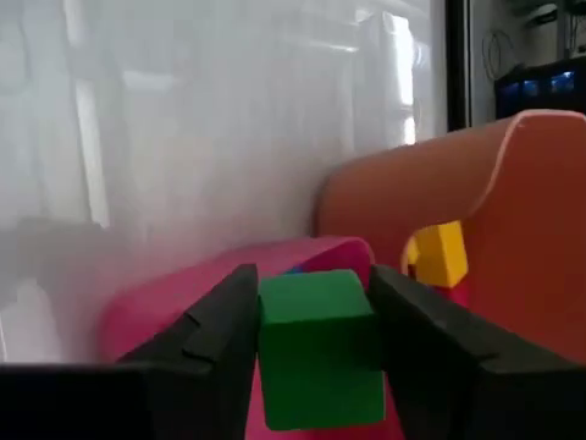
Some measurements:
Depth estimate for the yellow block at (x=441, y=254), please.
11.9 in
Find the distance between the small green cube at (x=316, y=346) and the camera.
3.5 in
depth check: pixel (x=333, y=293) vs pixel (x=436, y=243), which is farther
pixel (x=436, y=243)
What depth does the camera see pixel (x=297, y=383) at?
3.6 in
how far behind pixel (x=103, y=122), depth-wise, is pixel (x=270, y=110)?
2.7 in
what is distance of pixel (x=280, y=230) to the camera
10.1 in
